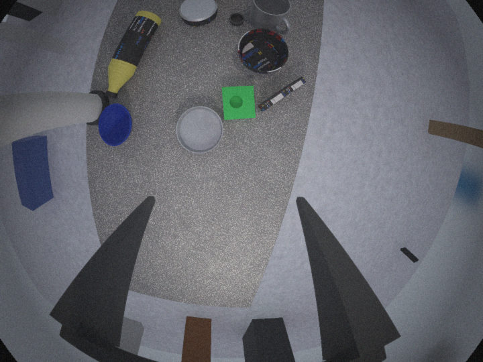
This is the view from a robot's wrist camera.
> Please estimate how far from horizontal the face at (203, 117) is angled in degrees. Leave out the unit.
0
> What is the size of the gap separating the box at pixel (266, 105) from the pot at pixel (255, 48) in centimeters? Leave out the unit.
3.9
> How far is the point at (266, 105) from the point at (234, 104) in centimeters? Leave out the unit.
6.9
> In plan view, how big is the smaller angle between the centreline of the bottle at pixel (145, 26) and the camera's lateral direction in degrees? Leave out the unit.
65
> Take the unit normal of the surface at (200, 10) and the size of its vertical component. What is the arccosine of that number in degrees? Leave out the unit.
0
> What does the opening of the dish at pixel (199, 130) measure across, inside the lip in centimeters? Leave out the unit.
9.7
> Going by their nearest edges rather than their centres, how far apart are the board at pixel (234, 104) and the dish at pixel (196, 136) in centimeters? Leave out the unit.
0.6
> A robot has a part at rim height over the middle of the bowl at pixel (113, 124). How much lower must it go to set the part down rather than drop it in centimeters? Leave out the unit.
3.8
